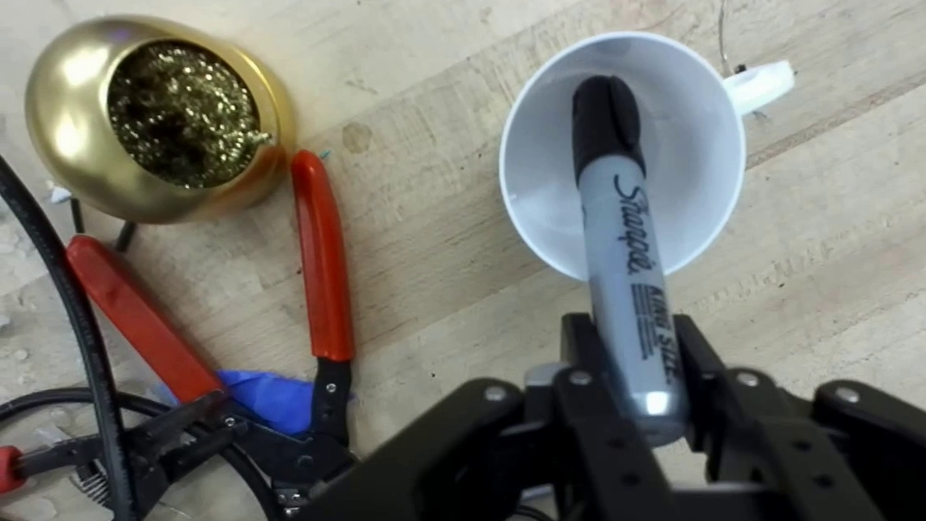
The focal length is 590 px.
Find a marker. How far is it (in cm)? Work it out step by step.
Pixel: (628, 236)
Endpoints: (587, 267), (658, 255)
Size in pixels = √((658 - 587)² + (267 - 255)²) = 72 px
Physical size ≈ 2.0 cm
Depth = focal length · physical size / size in pixels = 590 · 2.0 / 72 = 16.4 cm
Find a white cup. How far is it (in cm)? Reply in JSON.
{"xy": [697, 154], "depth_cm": 19.3}
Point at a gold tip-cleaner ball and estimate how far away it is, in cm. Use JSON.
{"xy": [82, 122], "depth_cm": 17.2}
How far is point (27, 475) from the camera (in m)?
0.254
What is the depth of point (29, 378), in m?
0.260
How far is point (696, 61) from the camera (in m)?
0.169
